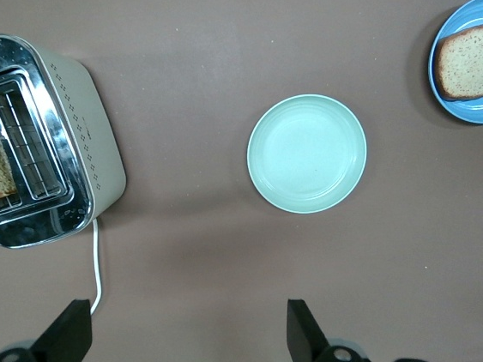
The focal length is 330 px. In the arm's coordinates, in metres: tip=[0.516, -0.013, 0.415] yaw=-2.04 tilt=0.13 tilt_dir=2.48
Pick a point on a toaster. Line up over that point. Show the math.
Toaster: at (35, 95)
Spot straight below the gripper: (211, 164)
Error right in the image ≈ -0.197 m
Error up in the image ≈ 0.114 m
Image right, in the arm's axes = (cos(yaw), sin(yaw)) = (cos(-2.04), sin(-2.04)) = (-0.452, -0.892)
Image up, in the arm's axes = (-sin(yaw), cos(yaw)) = (0.892, -0.452)
Move = error right × image right + error up × image up = -0.197 × (-0.452, -0.892) + 0.114 × (0.892, -0.452) = (0.191, 0.124) m
New position = tip + move = (0.516, -0.013) + (0.191, 0.124) = (0.707, 0.111) m
Length of the move = √(0.191² + 0.124²) = 0.228 m
Already lined up (within 0.02 m)? 0.228 ≥ 0.02, so no
